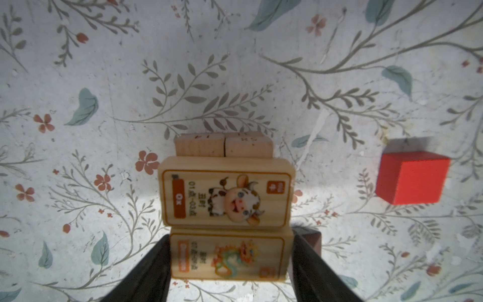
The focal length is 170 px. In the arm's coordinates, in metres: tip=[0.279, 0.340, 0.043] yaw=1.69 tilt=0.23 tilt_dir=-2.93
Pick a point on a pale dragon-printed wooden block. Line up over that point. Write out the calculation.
Pale dragon-printed wooden block: at (227, 258)
Where the gripper would land: (230, 244)
Error right in the image ~ -0.001 m
Error up in the image ~ 0.002 m
Image right, in the arm's axes = (cos(yaw), sin(yaw)) = (cos(1.69), sin(1.69)) = (-0.119, 0.993)
Image up, in the arm's axes = (-sin(yaw), cos(yaw)) = (-0.993, -0.119)
Move = error right * image right + error up * image up = -0.001 * (-0.119, 0.993) + 0.002 * (-0.993, -0.119) = (-0.002, -0.001) m
New position = tip + move = (0.279, 0.340) + (-0.002, -0.001) = (0.277, 0.339) m
Distance to move = sqrt((-0.002)**2 + (-0.001)**2) = 0.002 m
Lined up to begin with (within 0.02 m)? 0.002 < 0.02, so yes
